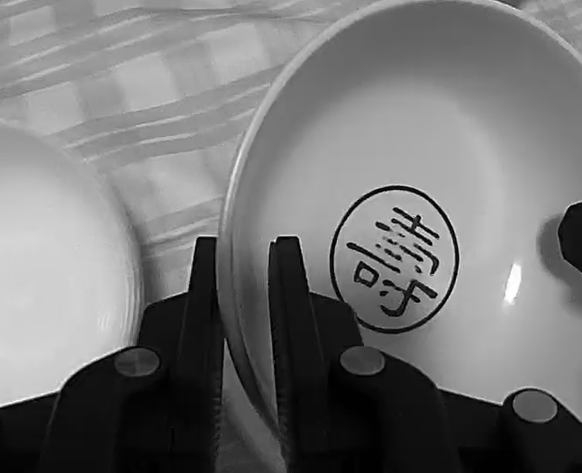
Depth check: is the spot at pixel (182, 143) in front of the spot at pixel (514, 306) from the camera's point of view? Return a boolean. False
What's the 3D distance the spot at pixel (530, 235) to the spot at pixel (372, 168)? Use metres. 0.054
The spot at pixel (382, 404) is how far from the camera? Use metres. 0.076
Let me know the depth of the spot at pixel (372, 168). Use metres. 0.149
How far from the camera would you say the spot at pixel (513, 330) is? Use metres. 0.157
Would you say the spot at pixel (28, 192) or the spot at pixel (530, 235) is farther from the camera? spot at pixel (28, 192)
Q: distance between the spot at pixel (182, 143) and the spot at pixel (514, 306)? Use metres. 0.178
